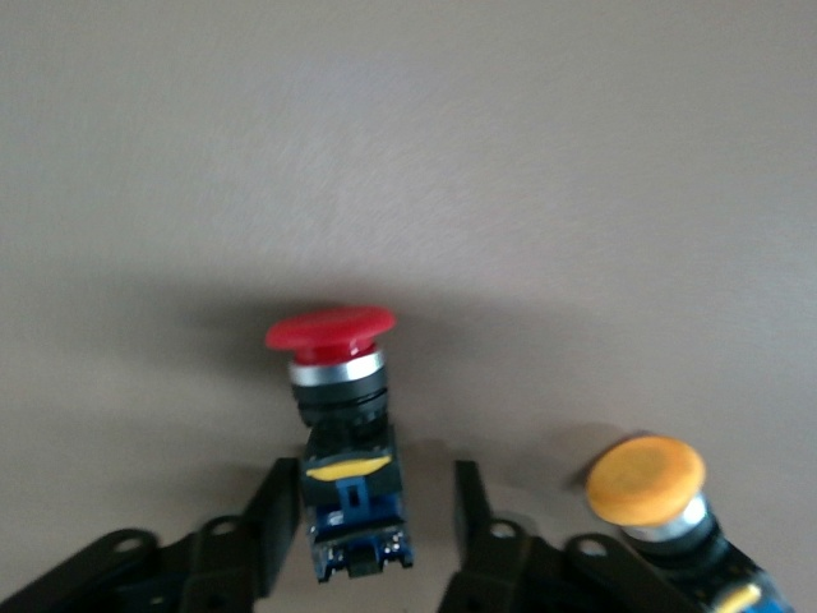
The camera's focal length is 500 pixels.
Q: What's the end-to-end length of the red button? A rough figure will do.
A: 4 cm
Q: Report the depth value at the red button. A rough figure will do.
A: 14 cm
